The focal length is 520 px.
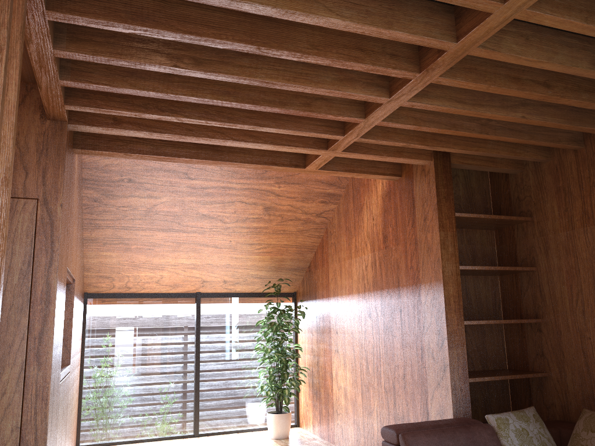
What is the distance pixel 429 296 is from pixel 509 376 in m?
0.77

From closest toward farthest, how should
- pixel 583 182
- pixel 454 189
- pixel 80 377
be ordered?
pixel 583 182 → pixel 454 189 → pixel 80 377

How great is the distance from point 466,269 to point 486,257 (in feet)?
2.27

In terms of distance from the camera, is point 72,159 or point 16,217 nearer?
point 16,217

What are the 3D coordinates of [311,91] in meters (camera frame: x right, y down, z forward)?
(0.03, -0.66, 2.54)

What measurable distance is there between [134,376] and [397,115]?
411cm

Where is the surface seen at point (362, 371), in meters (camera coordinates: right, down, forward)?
(0.50, 1.29, 4.56)

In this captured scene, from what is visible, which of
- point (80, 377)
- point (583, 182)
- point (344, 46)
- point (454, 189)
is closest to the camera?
point (344, 46)

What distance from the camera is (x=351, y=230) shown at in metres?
4.89

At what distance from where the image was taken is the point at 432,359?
11.8 ft

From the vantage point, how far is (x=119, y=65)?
2.25 metres

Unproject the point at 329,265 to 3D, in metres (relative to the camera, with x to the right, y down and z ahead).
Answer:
(0.24, 0.41, 5.37)

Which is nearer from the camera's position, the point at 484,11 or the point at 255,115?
the point at 484,11

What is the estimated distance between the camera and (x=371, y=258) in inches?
177

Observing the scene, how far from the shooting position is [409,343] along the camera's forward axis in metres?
3.88

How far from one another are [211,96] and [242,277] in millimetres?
3465

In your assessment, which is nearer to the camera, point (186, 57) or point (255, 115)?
point (186, 57)

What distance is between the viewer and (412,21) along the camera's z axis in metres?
2.08

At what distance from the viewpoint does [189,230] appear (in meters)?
5.06

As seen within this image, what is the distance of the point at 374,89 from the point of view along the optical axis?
2629 millimetres

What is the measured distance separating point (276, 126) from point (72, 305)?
2.23 m

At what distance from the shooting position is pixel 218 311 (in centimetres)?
594

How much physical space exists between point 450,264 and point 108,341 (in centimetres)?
376
